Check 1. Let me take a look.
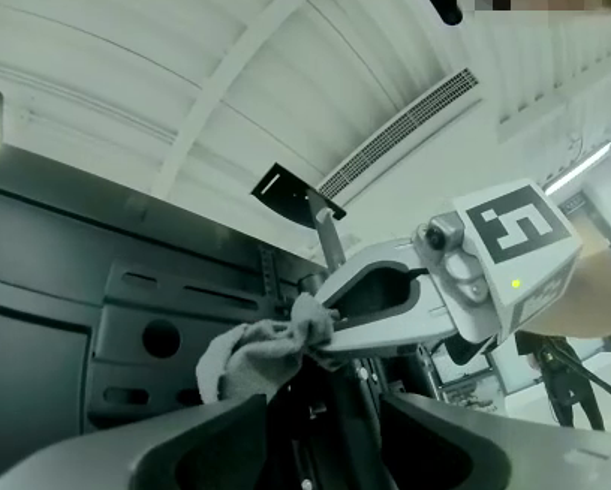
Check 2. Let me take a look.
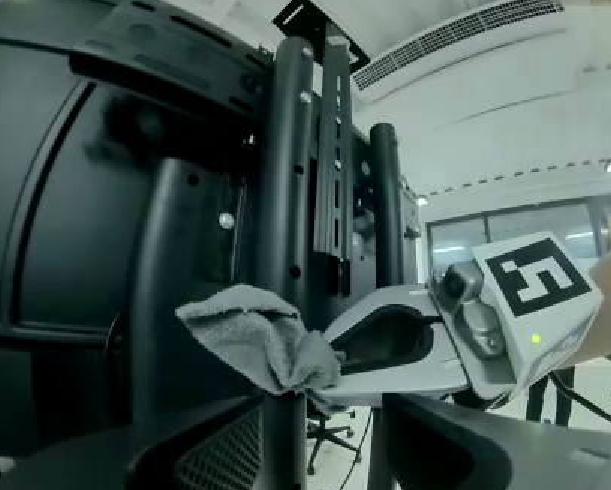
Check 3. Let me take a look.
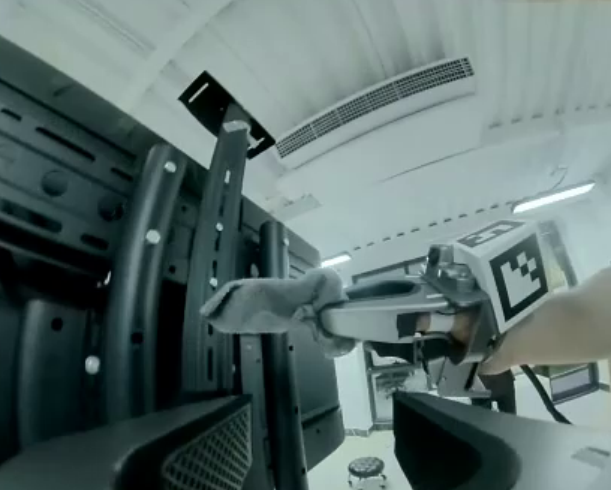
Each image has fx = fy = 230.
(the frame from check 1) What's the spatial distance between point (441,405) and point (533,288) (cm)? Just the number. 8.6
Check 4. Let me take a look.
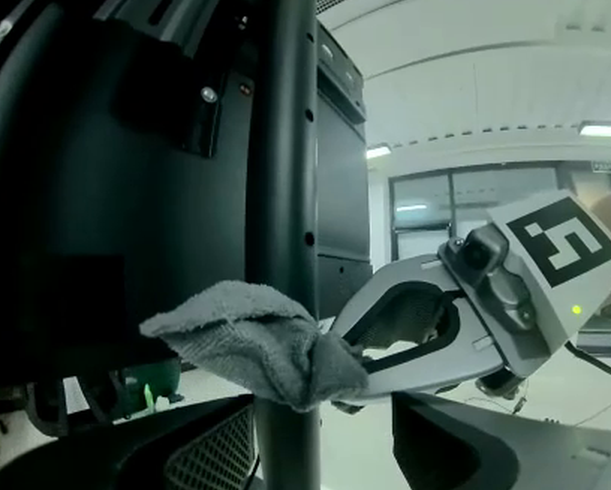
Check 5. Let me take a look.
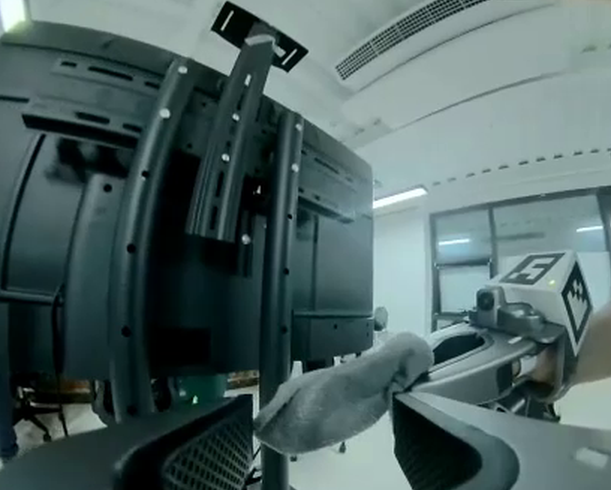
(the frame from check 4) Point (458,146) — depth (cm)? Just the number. 277.8
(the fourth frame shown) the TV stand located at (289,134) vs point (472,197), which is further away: point (472,197)
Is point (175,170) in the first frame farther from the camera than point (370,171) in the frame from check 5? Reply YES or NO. YES
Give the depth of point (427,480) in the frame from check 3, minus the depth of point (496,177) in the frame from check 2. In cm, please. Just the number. -254.5
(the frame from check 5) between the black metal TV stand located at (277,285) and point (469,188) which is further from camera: point (469,188)
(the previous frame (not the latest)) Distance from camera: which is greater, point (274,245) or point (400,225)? point (400,225)
